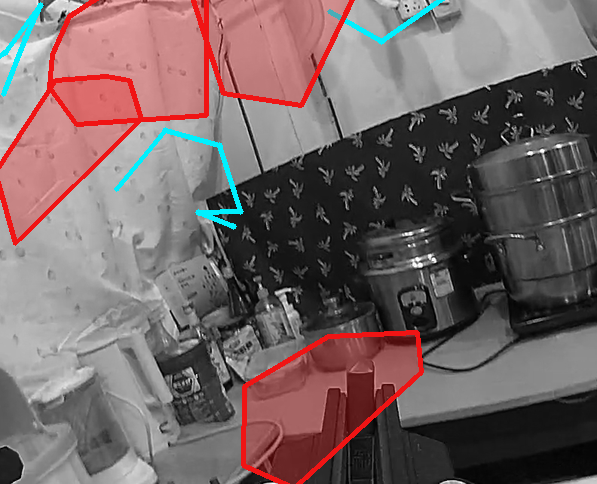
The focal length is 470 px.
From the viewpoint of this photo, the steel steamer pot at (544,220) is 77.8cm away.
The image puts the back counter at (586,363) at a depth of 64.2cm.
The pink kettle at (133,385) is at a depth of 83.3cm.
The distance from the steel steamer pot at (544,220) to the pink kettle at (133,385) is 83.8cm.
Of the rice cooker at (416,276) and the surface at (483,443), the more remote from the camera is the rice cooker at (416,276).
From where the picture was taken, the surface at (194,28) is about 137.2cm away.
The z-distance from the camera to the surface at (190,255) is 143.4cm.
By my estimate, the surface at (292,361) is 100.9cm from the camera.
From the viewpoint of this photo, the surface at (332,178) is 131.6cm away.
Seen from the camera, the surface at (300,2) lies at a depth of 112.4cm.
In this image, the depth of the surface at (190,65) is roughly 138.1cm.
